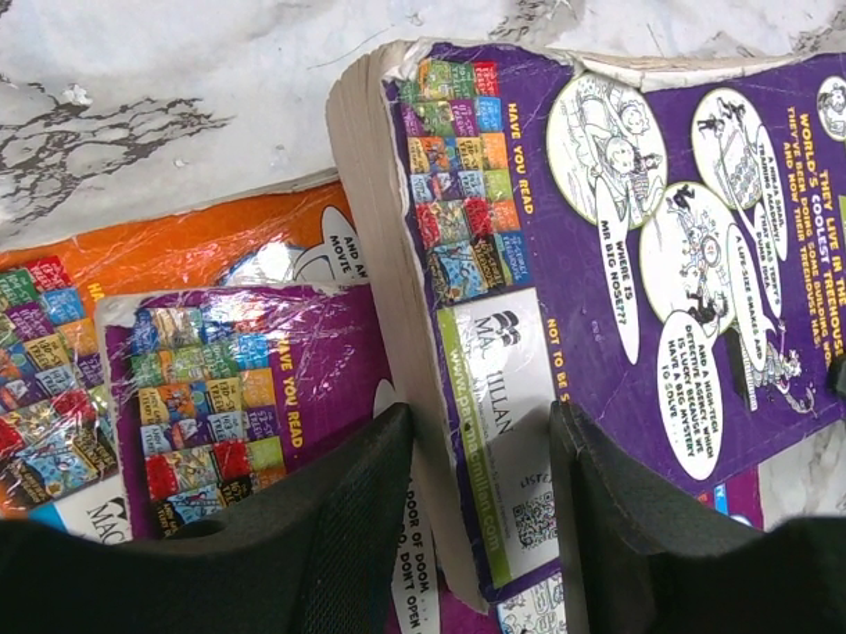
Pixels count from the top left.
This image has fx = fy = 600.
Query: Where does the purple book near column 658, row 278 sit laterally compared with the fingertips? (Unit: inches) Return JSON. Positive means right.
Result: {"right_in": 1.9}
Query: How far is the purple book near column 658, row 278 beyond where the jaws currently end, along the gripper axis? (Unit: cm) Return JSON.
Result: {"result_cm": 4.0}
